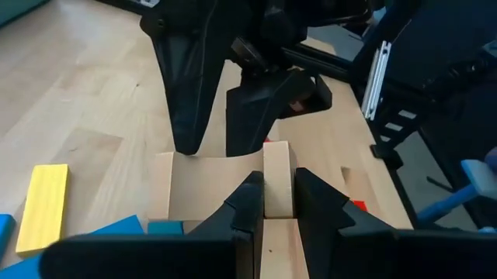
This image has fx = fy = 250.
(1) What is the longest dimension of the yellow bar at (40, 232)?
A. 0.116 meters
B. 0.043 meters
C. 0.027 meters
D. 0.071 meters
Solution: D
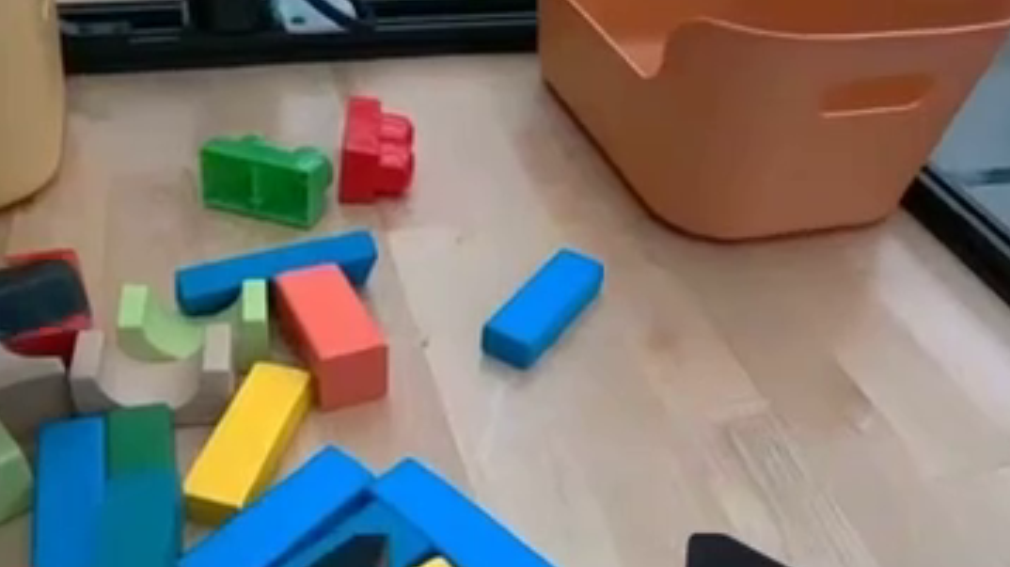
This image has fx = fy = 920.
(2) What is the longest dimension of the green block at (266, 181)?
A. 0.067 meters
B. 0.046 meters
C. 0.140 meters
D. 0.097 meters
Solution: A
